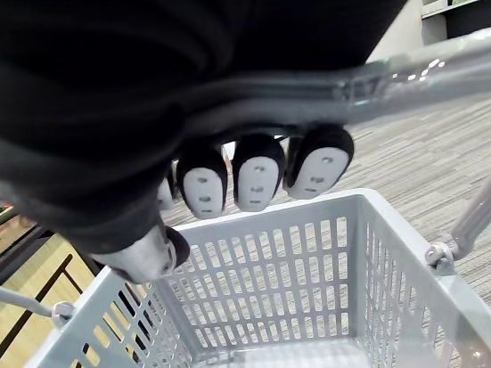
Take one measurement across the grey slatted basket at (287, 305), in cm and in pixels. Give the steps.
Real size ≈ 24.4 cm
Edges: (76, 305), (485, 305)
Size in pixels = 485 − 76 = 409 px
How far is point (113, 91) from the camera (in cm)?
6.1
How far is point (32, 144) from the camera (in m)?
0.05
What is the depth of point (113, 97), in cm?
6.1
